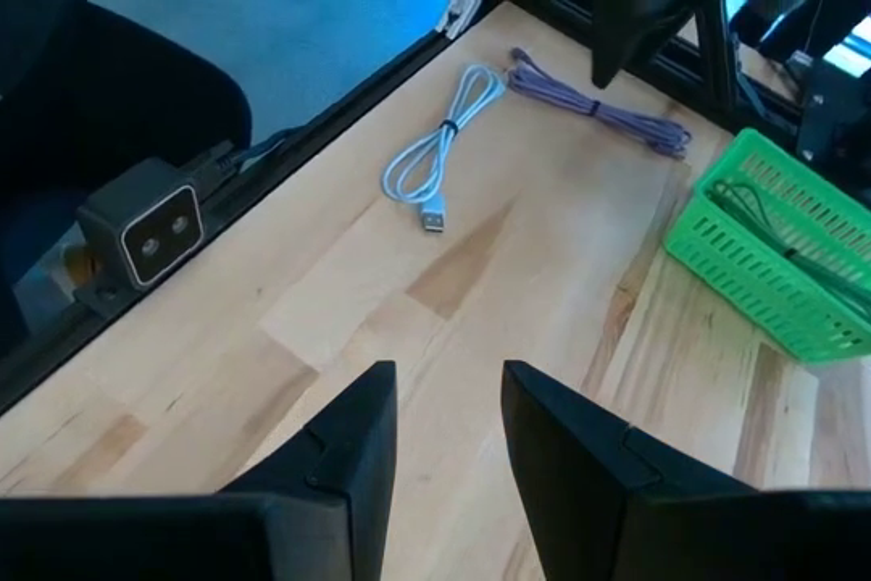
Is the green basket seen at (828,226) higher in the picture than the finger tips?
Yes
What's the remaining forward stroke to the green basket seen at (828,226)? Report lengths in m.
About 0.279 meters
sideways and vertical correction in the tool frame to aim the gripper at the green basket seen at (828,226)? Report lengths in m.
Right by 0.298 meters / down by 0.034 meters
